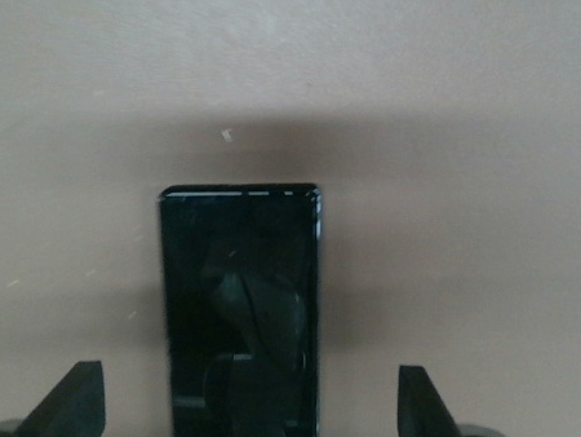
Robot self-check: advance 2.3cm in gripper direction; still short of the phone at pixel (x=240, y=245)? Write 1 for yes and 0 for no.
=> 1
